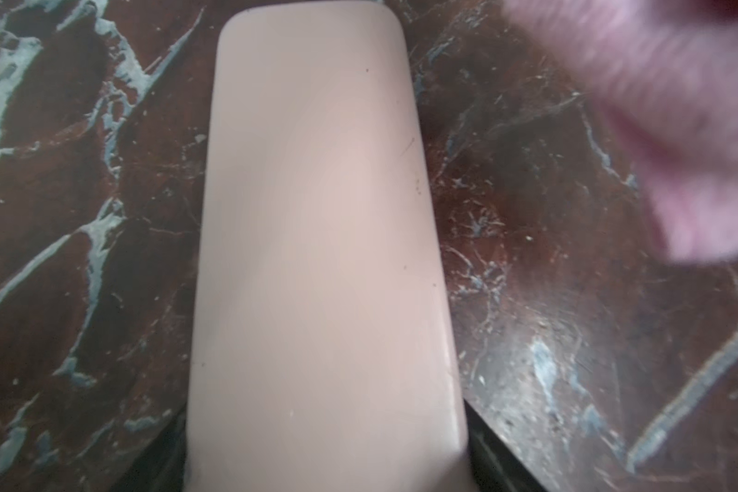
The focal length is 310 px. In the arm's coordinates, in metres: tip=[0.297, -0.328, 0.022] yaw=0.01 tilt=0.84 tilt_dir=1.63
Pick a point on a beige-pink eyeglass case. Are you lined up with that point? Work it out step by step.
Beige-pink eyeglass case: pixel (318, 237)
Spot straight below the gripper: (325, 401)
Gap right in the picture ~ -0.001 m
Gap up in the picture ~ 0.041 m
Picture right, in the arm's axes = (cos(yaw), sin(yaw)) = (cos(0.01), sin(0.01)) = (1.000, 0.010)
Picture up, in the arm's axes = (-sin(yaw), cos(yaw)) = (-0.010, 1.000)
Move = gap right * picture right + gap up * picture up = -0.001 * (1.000, 0.010) + 0.041 * (-0.010, 1.000) = (-0.001, 0.041) m
Target = tip + move = (0.297, -0.328) + (-0.001, 0.041) = (0.296, -0.287) m
Distance to move = sqrt((-0.001)**2 + 0.041**2) = 0.041 m
Lined up (within 0.02 m)? 0.041 >= 0.02, so no
